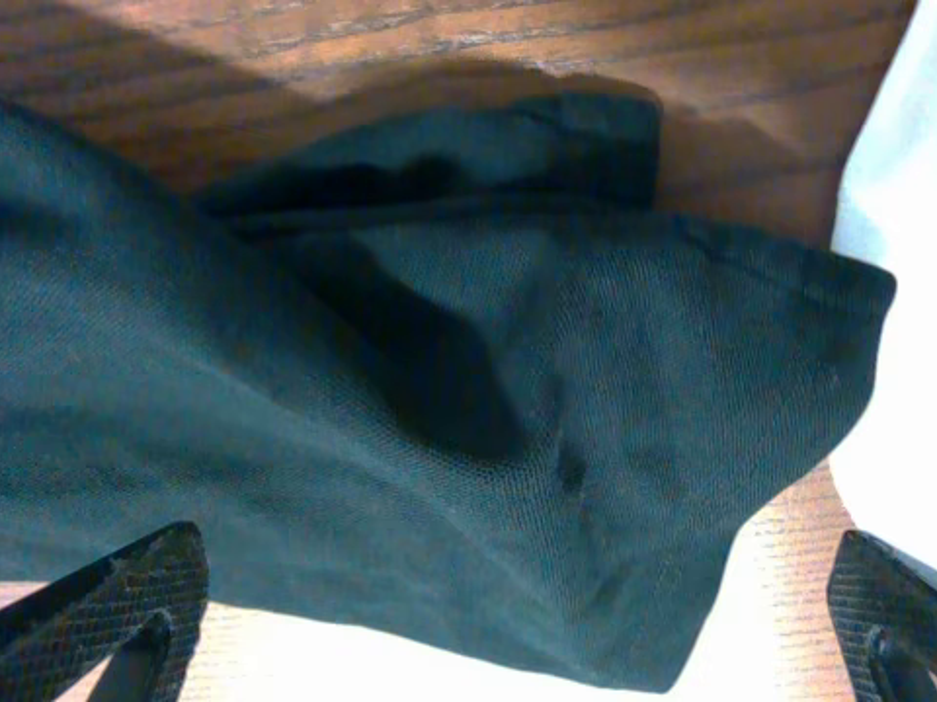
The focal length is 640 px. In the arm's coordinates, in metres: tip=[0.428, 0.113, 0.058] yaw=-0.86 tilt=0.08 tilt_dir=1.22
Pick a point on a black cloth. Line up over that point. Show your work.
Black cloth: pixel (469, 381)
Where the gripper would land: (522, 482)
Offset right in the picture ~ -0.010 m
Offset up in the picture ~ 0.017 m
Picture right, in the arm's axes = (cos(yaw), sin(yaw)) = (cos(-0.86), sin(-0.86)) = (0.652, -0.758)
Picture up, in the arm's axes = (-sin(yaw), cos(yaw)) = (0.758, 0.652)
Move = offset right * picture right + offset up * picture up = -0.010 * (0.652, -0.758) + 0.017 * (0.758, 0.652) = (0.006, 0.019) m
New position = tip + move = (0.428, 0.113) + (0.006, 0.019) = (0.434, 0.132) m
Distance to move = sqrt(0.006**2 + 0.019**2) = 0.01992 m
Lined up before moving (within 0.02 m)? 0.01992 < 0.02, so yes
